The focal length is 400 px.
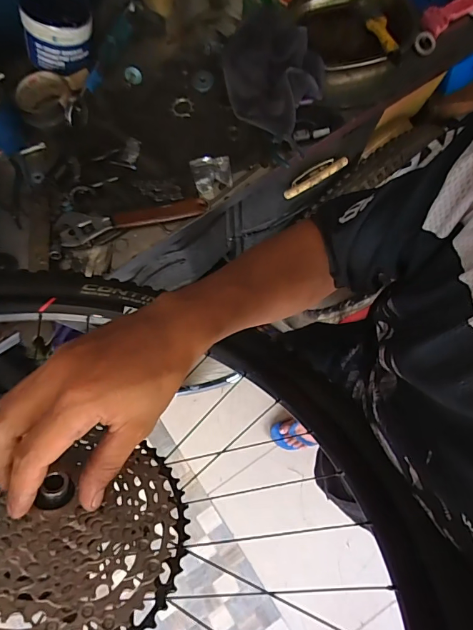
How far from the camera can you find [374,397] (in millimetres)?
427

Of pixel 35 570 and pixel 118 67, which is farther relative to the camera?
pixel 118 67

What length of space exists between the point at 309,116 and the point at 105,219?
36.9cm

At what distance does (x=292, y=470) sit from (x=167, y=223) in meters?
1.040

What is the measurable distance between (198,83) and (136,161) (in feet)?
0.555

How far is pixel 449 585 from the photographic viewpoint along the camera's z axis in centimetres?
34.7

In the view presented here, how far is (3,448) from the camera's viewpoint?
0.807ft

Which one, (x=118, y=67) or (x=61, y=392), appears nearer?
(x=61, y=392)

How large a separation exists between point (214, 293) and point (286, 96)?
46.9cm

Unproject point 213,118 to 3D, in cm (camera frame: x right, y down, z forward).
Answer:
(-3.7, -32.6, 66.8)

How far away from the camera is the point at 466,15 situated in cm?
68.9

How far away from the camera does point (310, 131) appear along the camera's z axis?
64.0 centimetres

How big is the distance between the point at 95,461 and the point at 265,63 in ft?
2.082

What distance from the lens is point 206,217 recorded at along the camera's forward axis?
63.7 cm

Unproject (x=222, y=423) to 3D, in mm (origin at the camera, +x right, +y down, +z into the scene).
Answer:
(-47, 367, 1354)

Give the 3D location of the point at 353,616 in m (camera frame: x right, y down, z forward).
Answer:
(0.370, 0.954, 1.273)

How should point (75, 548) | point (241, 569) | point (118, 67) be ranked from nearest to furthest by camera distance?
1. point (75, 548)
2. point (118, 67)
3. point (241, 569)

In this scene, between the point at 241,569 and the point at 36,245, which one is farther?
the point at 241,569

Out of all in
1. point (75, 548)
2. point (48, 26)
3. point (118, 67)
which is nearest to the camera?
point (75, 548)

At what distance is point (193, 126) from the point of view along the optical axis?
67.2cm

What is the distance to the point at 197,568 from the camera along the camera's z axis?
4.237ft

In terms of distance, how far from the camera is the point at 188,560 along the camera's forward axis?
1.317 metres

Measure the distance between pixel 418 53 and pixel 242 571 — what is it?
1411mm
